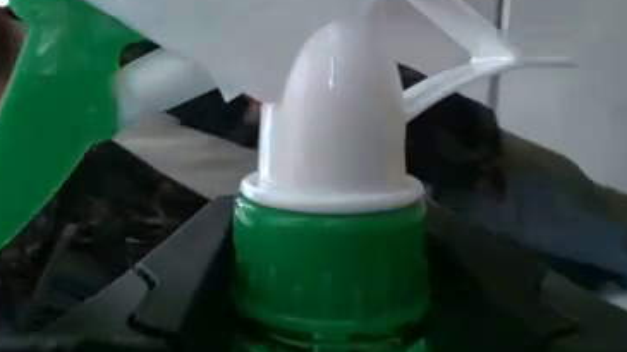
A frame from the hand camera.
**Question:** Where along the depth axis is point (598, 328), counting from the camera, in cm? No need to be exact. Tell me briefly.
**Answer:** Looking through the camera, point (598, 328) is about 6 cm away.

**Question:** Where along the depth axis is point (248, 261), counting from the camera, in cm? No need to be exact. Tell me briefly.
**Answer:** Looking through the camera, point (248, 261) is about 8 cm away.

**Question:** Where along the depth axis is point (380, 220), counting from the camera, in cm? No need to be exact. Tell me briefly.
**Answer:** Looking through the camera, point (380, 220) is about 8 cm away.

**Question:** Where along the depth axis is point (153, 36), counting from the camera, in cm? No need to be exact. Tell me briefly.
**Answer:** Looking through the camera, point (153, 36) is about 8 cm away.

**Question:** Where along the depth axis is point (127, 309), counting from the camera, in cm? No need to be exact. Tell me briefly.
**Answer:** Looking through the camera, point (127, 309) is about 6 cm away.

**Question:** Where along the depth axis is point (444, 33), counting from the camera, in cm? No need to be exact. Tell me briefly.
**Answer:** Looking through the camera, point (444, 33) is about 8 cm away.

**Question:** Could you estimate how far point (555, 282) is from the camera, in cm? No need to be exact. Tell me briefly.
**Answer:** In this image, the depth of point (555, 282) is roughly 8 cm.

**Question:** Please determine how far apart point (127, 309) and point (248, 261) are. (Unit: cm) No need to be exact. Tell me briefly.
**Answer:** The estimated distance from point (248, 261) to point (127, 309) is 2 cm.

